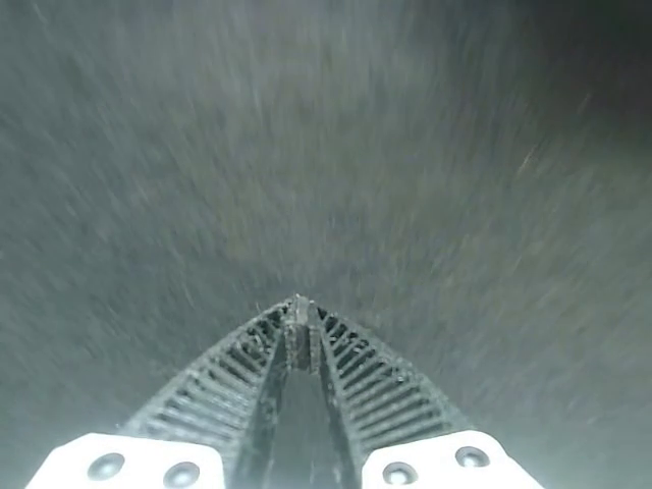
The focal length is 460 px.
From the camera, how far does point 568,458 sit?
0.460 ft

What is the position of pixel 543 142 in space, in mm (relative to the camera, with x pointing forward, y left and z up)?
(156, -75, 32)

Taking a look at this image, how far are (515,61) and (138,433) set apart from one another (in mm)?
160

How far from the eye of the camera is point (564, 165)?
15.5cm

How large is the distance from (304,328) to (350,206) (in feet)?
0.17

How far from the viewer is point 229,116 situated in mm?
161

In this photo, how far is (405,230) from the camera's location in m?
0.15

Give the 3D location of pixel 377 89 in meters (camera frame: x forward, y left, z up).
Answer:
(0.161, -0.020, 0.052)

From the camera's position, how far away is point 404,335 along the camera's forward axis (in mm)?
148

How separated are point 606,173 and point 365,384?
116 mm

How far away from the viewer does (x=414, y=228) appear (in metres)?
0.15

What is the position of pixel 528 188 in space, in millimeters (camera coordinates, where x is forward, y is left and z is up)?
(154, -69, 16)

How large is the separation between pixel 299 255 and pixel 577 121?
0.342 feet

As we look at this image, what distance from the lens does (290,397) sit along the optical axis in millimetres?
144

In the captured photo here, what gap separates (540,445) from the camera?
0.463 feet

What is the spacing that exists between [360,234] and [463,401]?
61 millimetres

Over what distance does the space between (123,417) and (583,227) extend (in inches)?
6.26

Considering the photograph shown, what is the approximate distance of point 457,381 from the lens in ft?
0.48
